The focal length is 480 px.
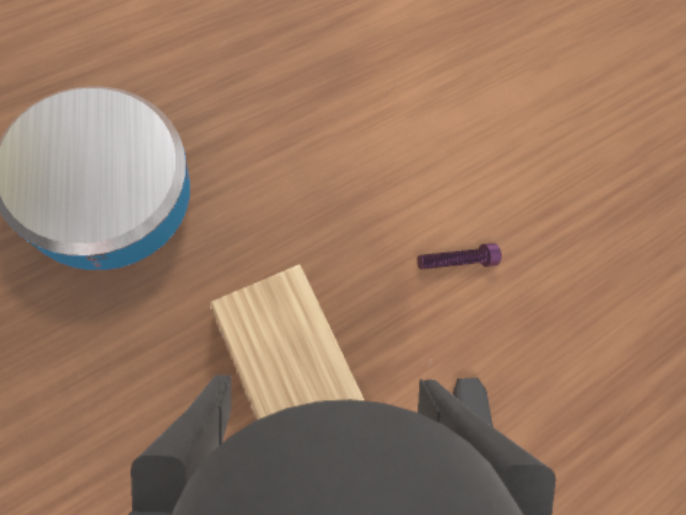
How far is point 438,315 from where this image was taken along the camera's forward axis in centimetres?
25.7

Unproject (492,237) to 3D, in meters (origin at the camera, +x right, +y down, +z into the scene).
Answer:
(0.081, -0.011, 0.277)

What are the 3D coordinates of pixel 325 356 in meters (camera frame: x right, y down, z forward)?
(-0.008, 0.042, 0.206)

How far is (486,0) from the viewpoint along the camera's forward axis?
32.6 cm

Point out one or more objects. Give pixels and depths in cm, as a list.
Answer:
- block (283, 344): 20.3 cm
- bolt (461, 257): 25.8 cm
- can (92, 177): 20.1 cm

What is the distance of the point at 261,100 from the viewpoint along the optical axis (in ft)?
0.883

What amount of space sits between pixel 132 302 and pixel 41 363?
1.87 inches

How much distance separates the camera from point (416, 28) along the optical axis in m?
0.307

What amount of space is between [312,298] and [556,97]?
21.5 centimetres

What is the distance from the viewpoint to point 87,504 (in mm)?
198

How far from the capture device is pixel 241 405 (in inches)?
8.78

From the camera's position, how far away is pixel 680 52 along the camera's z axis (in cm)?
34.8

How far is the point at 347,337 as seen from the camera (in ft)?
0.797
